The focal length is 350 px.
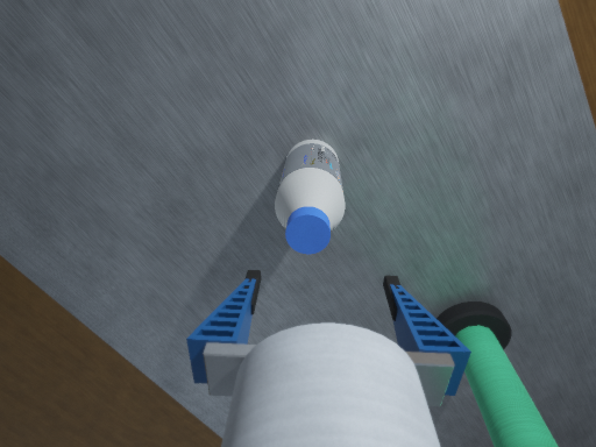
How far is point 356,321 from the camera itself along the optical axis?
0.452 m

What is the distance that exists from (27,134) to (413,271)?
442mm

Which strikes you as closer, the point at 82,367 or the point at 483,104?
the point at 483,104

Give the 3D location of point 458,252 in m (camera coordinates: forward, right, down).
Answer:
(0.395, 0.181, 0.032)

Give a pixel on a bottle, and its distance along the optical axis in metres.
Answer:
(310,196), 0.245 metres

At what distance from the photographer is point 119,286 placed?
1.465ft

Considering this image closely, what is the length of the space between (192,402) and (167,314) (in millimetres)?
180

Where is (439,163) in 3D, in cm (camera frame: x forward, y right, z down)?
(34.9, 14.1, -6.0)

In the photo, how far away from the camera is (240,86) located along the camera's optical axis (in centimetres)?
32.5

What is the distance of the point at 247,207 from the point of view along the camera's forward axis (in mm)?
384

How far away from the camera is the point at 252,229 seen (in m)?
0.397

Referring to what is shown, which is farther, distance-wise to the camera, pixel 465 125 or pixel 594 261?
pixel 594 261

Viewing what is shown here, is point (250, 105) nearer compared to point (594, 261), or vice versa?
point (250, 105)

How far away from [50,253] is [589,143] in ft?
1.961

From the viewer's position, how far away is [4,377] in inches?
62.69

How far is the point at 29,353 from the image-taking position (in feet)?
4.936

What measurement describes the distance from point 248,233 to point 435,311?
0.252m

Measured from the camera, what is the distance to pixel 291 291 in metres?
0.435
